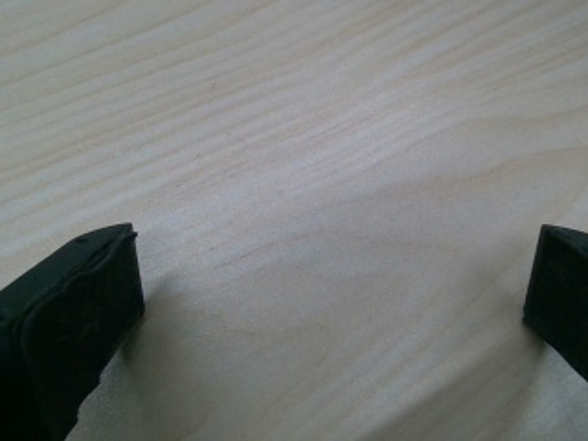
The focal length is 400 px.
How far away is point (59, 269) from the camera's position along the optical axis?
6.7cm

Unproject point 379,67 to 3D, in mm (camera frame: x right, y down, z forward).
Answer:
(28, -51, 131)

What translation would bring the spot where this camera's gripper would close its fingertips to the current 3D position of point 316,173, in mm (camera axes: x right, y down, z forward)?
(-5, -20, 0)

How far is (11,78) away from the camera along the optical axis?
12.9 cm

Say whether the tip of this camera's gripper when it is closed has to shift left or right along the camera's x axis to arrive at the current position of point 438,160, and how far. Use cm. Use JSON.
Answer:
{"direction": "right", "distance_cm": 3.0}

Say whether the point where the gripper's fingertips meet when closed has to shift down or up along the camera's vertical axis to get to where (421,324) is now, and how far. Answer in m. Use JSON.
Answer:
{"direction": "down", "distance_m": 0.018}

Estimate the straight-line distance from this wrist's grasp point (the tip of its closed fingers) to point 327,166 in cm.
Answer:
2.2

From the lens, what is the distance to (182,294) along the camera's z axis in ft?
0.320

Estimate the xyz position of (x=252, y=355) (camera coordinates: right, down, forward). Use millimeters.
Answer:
(-9, 31, 91)

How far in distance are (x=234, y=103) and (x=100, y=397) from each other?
87 mm

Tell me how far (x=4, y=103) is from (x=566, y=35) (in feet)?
0.621

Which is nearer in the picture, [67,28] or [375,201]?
[375,201]

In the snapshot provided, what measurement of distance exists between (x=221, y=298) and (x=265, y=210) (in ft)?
0.086

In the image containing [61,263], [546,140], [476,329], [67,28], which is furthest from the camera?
[67,28]

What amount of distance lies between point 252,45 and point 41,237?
0.291 feet

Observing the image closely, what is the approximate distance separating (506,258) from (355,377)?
49 mm

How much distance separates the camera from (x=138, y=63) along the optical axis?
0.433ft

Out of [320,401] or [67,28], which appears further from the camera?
[67,28]

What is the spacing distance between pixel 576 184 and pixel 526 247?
2.7cm

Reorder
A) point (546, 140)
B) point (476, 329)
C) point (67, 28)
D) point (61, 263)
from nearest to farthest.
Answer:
point (61, 263) → point (476, 329) → point (546, 140) → point (67, 28)

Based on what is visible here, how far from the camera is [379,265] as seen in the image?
0.100 meters

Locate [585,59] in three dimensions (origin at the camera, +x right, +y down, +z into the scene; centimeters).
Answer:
(9.8, -5.4, 13.2)

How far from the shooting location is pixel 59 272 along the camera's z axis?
0.217ft

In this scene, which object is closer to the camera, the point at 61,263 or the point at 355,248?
the point at 61,263

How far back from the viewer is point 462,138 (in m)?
0.118

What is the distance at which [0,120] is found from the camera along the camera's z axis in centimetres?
12.2

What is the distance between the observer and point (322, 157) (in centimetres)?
11.5
